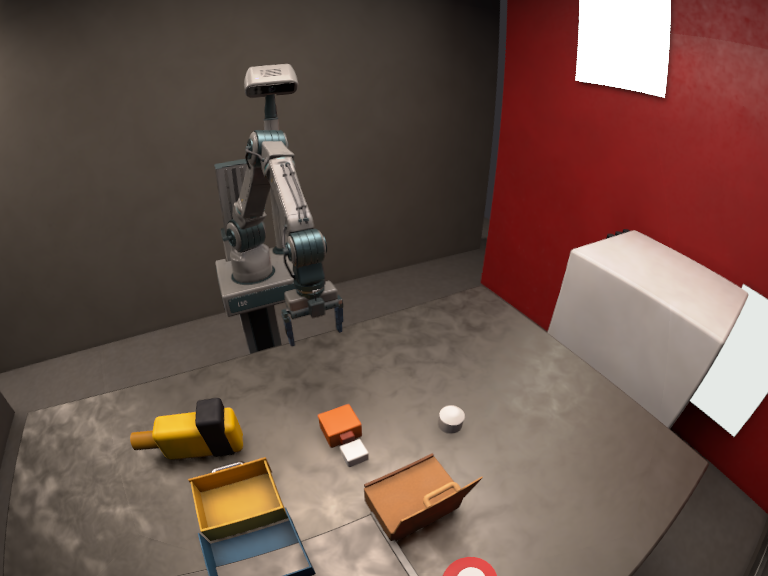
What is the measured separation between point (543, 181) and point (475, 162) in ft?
3.286

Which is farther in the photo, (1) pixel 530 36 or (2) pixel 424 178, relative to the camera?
(2) pixel 424 178

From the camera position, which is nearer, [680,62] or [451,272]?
[680,62]

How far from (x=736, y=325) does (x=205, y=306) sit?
10.587 ft

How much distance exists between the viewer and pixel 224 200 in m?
1.232

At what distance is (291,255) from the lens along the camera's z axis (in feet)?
2.311

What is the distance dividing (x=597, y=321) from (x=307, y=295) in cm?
111.0

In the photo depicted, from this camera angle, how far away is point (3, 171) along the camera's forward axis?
4.143 feet

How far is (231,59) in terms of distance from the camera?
174.7cm

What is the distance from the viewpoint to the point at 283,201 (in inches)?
28.94

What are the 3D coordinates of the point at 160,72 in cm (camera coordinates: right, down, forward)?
(-129.6, -125.0, 157.6)

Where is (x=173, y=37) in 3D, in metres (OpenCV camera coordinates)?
(-1.215, -1.446, 1.505)

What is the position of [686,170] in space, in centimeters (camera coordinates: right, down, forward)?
(143.7, -55.8, 124.7)

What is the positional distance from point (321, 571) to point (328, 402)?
432 mm

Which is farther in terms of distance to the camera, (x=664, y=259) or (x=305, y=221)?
(x=664, y=259)

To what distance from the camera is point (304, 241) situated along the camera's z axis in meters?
0.700

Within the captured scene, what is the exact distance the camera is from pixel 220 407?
2.264 feet

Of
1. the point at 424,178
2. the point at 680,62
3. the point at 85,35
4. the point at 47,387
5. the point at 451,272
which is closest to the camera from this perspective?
the point at 680,62

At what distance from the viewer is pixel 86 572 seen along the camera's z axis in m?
0.394

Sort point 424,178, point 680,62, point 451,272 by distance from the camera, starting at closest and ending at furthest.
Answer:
point 680,62, point 424,178, point 451,272

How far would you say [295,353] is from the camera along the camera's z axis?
1033 mm

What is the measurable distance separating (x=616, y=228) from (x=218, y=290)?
8.510 ft

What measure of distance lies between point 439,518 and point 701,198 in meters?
1.741
